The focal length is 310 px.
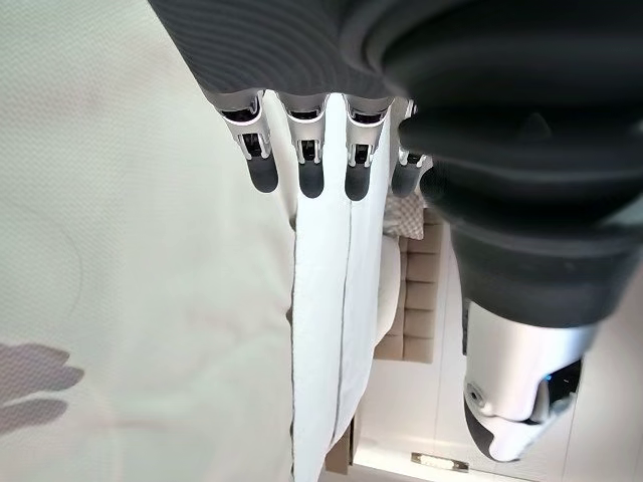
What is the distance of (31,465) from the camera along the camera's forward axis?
20.9cm

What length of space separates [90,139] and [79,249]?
3.07 inches

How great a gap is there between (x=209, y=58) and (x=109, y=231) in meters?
0.209

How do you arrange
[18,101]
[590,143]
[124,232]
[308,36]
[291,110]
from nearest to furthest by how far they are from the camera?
[590,143] → [308,36] → [291,110] → [18,101] → [124,232]

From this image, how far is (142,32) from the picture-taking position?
243 millimetres

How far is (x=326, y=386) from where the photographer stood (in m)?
0.844

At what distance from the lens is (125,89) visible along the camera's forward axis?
0.771ft

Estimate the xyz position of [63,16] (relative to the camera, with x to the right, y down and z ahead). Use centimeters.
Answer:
(-17.4, -15.9, 20.0)

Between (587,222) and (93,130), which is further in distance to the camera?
(93,130)

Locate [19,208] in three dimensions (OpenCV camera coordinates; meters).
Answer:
(-0.195, -0.032, 0.195)

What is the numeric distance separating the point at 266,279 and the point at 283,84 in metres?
0.384

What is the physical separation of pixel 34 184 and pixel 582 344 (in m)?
0.283

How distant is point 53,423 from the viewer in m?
0.219

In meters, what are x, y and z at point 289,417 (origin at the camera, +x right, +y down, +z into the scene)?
(-0.078, 0.302, 0.604)

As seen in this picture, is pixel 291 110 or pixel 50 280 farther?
pixel 50 280

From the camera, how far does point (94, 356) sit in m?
0.238

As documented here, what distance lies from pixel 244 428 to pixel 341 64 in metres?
0.476

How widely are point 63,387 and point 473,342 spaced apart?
0.910 feet

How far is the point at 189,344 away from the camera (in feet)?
1.033

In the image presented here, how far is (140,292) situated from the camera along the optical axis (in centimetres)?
26.2

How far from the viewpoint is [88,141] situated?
0.718 ft

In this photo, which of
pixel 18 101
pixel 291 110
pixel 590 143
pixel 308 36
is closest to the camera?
pixel 590 143

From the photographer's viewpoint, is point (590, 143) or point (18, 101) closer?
point (590, 143)
